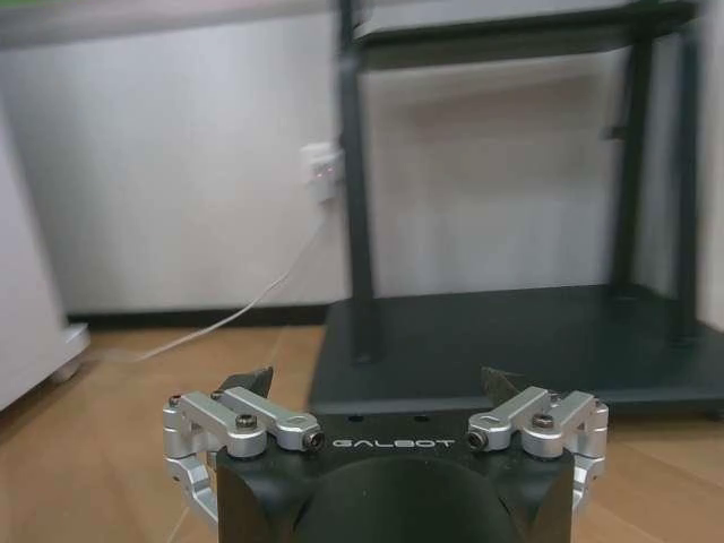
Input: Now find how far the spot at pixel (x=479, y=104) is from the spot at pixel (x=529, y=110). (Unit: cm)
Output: 10.5
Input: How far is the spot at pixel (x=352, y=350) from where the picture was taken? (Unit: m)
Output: 0.748
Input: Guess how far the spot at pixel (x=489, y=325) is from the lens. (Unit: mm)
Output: 843
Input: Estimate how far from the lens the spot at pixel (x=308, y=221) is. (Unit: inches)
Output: 40.5
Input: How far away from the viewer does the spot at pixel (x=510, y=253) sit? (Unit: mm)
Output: 1007
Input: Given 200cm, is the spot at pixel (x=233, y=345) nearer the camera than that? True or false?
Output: true
